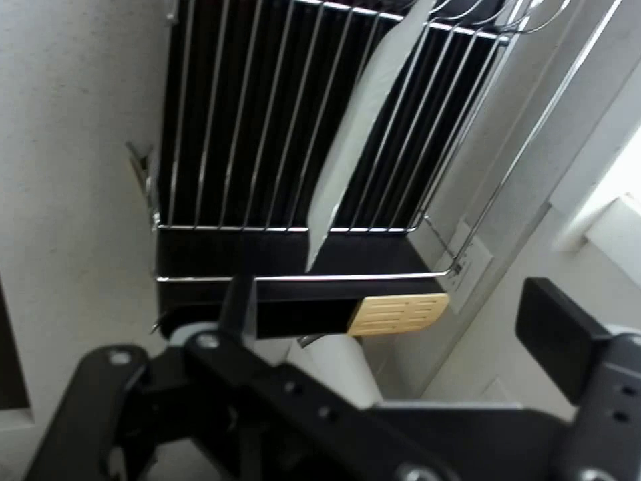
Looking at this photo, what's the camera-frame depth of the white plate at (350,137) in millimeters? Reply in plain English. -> The z-distance from the camera to the white plate at (350,137) is 301 millimeters.
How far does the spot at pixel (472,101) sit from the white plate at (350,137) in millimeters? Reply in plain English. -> A straight line from the white plate at (350,137) to the spot at pixel (472,101) would be 246 millimeters long.
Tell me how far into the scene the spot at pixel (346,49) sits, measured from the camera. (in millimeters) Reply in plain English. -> The camera is separated from the spot at pixel (346,49) by 416 millimeters.
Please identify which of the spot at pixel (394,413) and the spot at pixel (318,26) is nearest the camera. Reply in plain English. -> The nearer to the camera, of the spot at pixel (394,413) and the spot at pixel (318,26), is the spot at pixel (394,413).
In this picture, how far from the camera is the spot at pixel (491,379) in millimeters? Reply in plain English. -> The estimated depth of the spot at pixel (491,379) from the camera is 733 millimeters.
